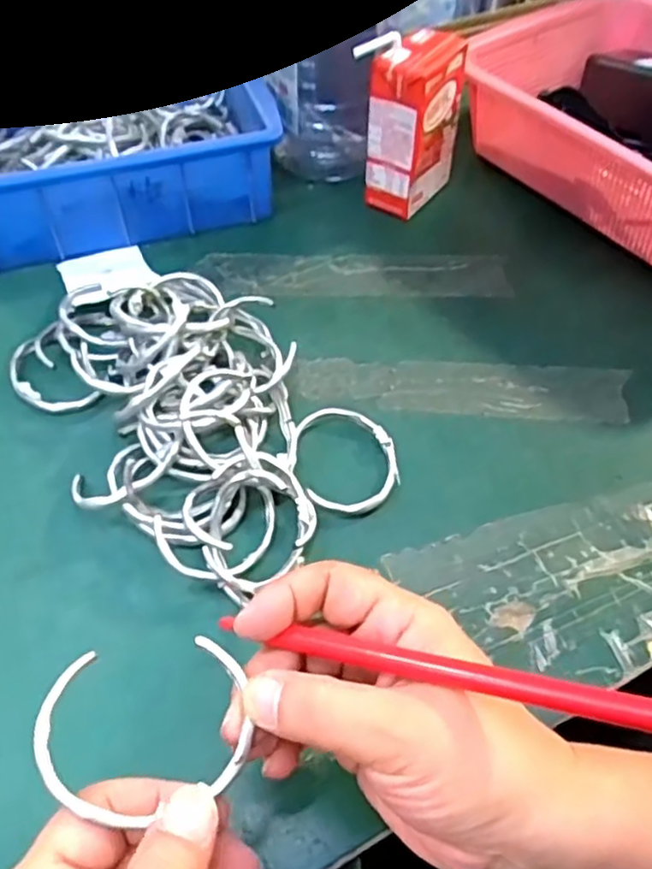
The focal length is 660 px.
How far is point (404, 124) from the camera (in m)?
0.461
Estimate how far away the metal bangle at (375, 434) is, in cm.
36.9
